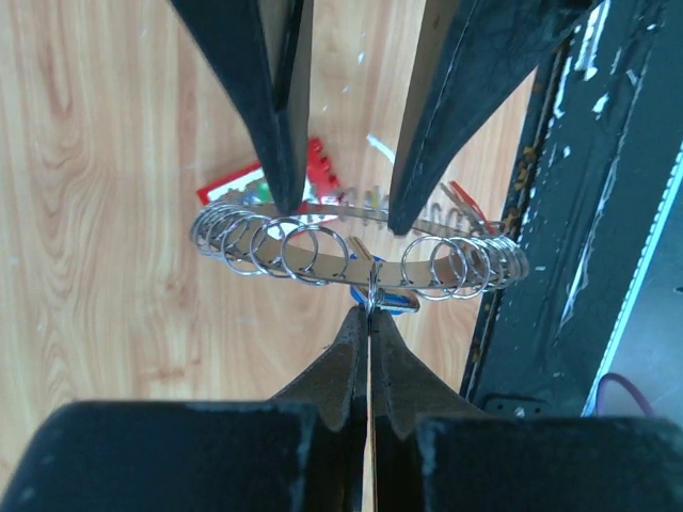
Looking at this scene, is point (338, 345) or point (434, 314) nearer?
point (338, 345)

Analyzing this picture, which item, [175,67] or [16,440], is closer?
[175,67]

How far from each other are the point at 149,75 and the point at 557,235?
359 millimetres

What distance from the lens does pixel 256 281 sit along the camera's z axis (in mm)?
415

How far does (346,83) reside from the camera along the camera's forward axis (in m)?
0.36

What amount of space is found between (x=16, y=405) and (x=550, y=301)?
1.701 ft

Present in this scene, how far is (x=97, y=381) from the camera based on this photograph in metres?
0.45

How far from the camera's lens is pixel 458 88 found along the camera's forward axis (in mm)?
84

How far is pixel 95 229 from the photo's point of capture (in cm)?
39.9

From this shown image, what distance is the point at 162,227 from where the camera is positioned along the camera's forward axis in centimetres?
39.9

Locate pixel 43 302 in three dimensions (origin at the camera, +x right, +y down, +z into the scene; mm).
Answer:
(-262, 41, 423)

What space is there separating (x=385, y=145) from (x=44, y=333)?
0.35m

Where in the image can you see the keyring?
(266, 243)

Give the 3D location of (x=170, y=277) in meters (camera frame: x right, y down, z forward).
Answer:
(-0.149, 0.019, 0.414)

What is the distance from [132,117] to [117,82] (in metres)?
0.03

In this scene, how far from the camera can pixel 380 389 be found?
0.274ft

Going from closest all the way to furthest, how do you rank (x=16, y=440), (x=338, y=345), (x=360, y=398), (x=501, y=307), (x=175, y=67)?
(x=360, y=398), (x=338, y=345), (x=175, y=67), (x=501, y=307), (x=16, y=440)

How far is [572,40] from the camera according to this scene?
34.6 centimetres
